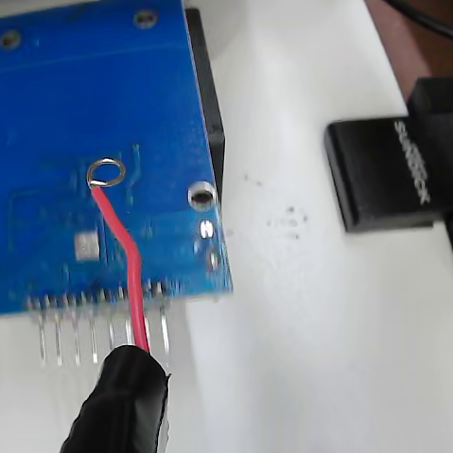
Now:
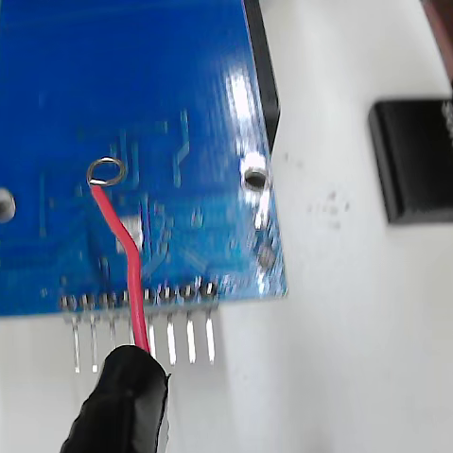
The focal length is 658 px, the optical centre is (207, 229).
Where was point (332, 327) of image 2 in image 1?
[293, 331]
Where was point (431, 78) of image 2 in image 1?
[386, 98]
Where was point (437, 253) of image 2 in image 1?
[393, 260]
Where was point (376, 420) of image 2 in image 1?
[339, 417]
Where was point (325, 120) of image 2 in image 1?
[284, 142]
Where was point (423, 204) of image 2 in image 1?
[376, 214]
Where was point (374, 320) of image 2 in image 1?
[334, 323]
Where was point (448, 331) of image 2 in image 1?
[406, 332]
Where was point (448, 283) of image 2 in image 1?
[405, 287]
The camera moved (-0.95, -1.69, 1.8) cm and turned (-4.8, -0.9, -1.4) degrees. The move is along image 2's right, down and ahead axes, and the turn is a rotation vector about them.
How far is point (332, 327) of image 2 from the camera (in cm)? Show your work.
Same point in image 1: (293, 331)
Lens distortion: small
Without the rotation = (293, 331) rotated by (4.8, 0.9, 1.4) degrees = (301, 277)
Parallax in y = 277 − 327 = -50 px
Pixels from centre = 277 − 229 = 48 px
Depth = (focal length × move down − pixels from centre × move ahead) ÷ parallax = (658 × (-1.69) − 48 × 1.8) ÷ (-50) = (-1112.02 − 86.4) ÷ (-50) = -1198.42 ÷ (-50) = 24.0 cm
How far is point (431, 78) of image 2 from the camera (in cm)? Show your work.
Same point in image 1: (386, 98)
Lens distortion: too large to triangulate
Depth by eye ≈ 27.5 cm
